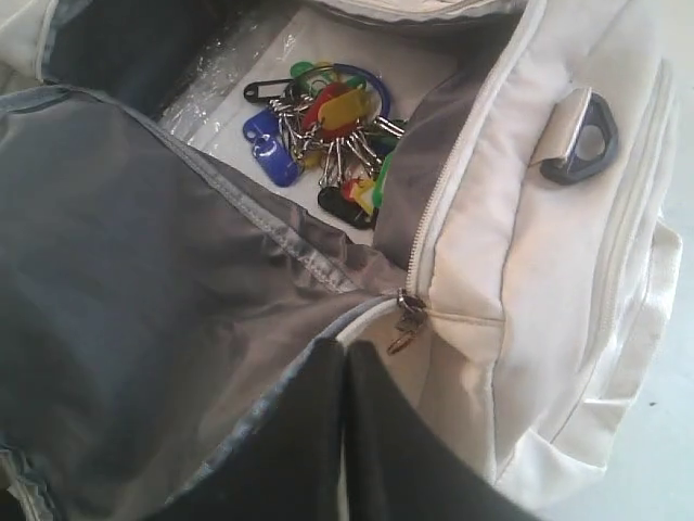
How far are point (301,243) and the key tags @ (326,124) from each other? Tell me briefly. The key tags @ (326,124) lies at a distance from point (301,243) of about 12.4 cm.
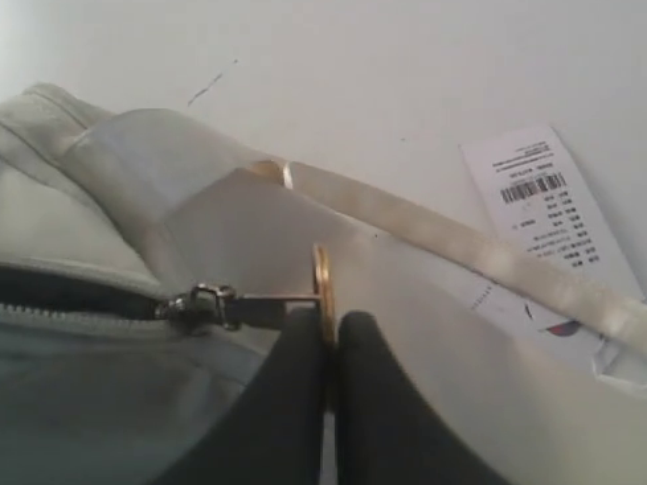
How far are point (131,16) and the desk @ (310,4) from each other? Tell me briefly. The desk @ (310,4) lies at a distance from point (131,16) of about 12.7 cm.
